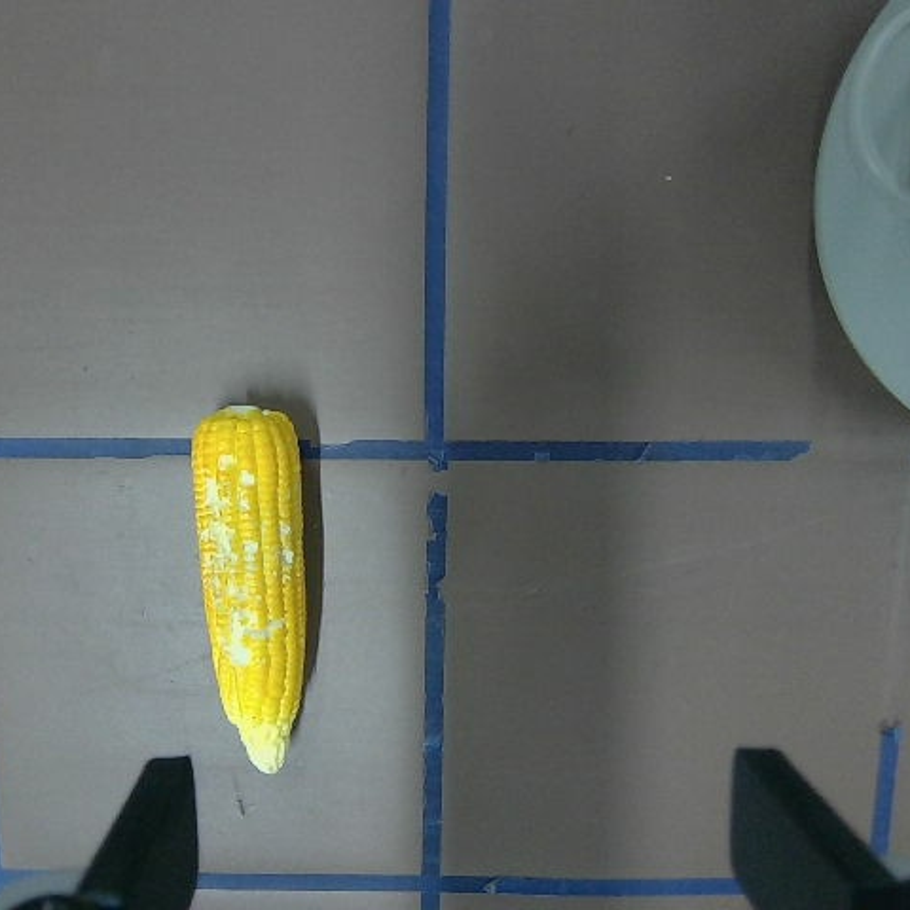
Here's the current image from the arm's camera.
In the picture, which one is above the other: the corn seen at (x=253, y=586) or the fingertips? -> the corn seen at (x=253, y=586)
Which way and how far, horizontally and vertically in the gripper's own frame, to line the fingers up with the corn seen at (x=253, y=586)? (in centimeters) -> left by 7.6 centimeters, down by 2.8 centimeters
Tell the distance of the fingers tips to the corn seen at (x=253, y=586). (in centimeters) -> approx. 25.3 centimeters
